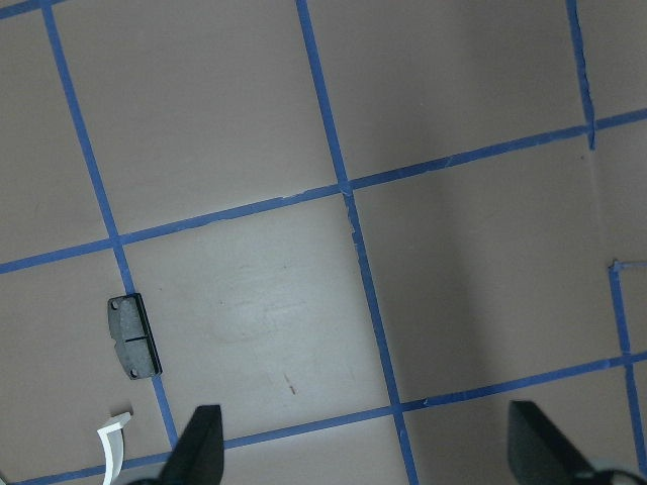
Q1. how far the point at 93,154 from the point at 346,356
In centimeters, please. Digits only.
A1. 32.6

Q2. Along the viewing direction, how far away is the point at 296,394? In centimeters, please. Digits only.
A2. 49.4

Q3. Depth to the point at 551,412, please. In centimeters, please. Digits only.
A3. 48.9

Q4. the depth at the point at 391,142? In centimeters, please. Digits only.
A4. 45.6

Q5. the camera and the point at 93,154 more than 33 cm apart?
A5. Yep.

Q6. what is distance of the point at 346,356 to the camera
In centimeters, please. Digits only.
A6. 48.7

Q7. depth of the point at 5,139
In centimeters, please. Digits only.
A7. 46.6

